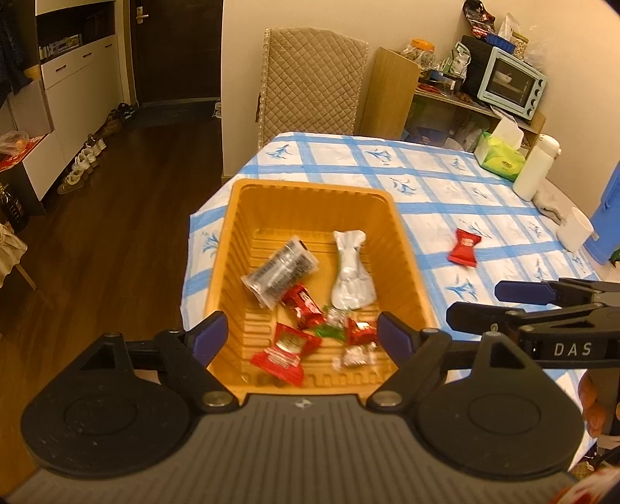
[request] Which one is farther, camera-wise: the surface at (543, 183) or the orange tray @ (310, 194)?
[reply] the surface at (543, 183)
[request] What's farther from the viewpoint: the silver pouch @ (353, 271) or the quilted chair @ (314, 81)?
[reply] the quilted chair
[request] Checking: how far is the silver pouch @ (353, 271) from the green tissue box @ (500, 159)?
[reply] approx. 616 millimetres
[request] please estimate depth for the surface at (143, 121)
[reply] approx. 2243 millimetres
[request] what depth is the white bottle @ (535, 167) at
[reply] approx. 538 millimetres
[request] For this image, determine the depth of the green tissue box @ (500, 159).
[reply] approx. 627 millimetres
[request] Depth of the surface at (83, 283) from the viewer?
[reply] approx. 1089 millimetres
